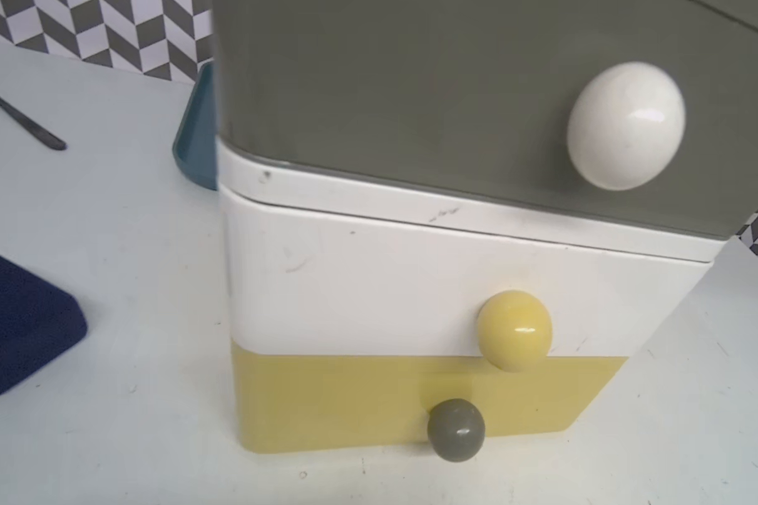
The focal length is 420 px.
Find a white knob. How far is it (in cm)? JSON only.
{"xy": [629, 107], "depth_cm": 10.6}
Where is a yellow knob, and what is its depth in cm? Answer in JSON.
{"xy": [512, 318], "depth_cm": 15.8}
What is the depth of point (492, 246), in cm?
14.7
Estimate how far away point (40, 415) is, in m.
0.182
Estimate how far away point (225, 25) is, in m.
0.093
